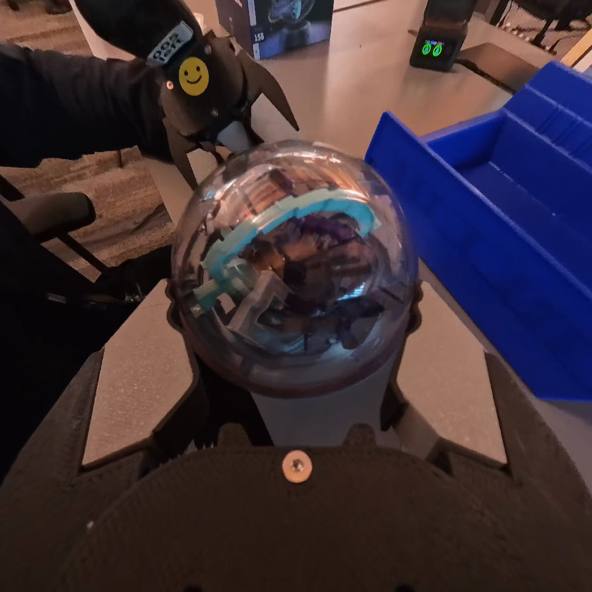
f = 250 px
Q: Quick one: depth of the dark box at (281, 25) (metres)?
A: roughly 0.443 m
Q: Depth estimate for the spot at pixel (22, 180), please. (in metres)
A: roughly 1.397 m
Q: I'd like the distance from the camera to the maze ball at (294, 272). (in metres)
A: roughly 0.120 m
